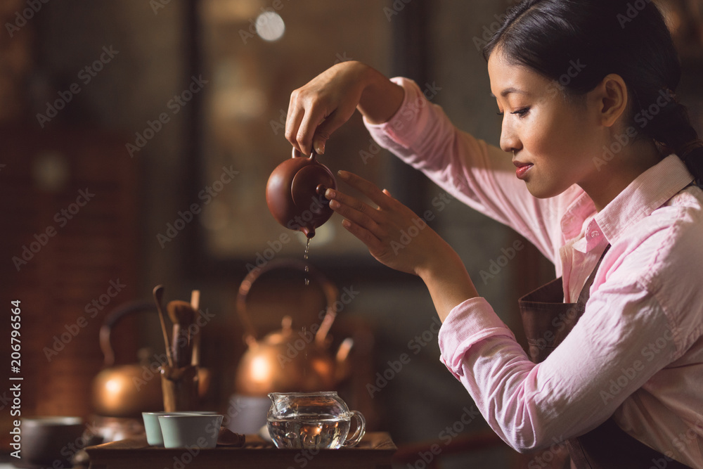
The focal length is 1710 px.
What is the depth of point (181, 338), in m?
2.267
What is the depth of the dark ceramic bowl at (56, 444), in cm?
239.4
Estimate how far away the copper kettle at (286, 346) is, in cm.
289.2
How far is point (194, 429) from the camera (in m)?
2.067
